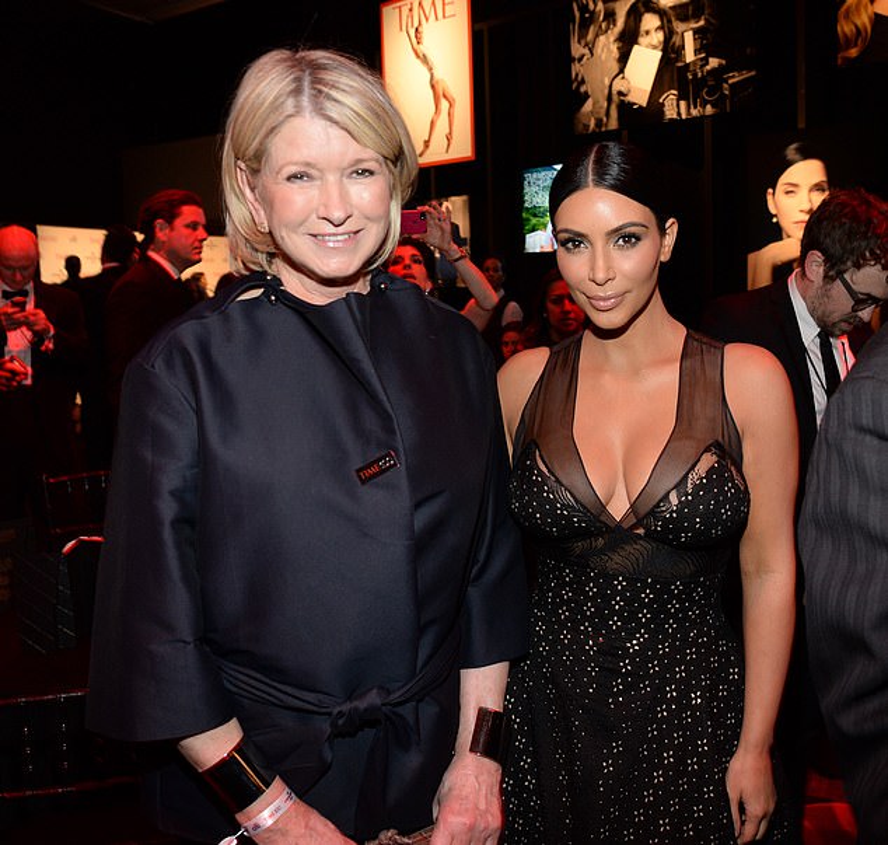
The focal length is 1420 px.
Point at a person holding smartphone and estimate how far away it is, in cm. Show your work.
Position in the image: (425, 265)
Edge pixels: (401, 213), (490, 315)
Size in pixels = √((490 − 401)² + (315 − 213)²) = 135 px
Real size ≈ 28.5 cm
Distance = focal length × real size ÷ size in pixels = 1420 × 28.5 ÷ 135 = 299.8 cm
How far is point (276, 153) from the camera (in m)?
1.262
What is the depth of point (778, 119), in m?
4.134
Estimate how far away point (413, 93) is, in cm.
384.1
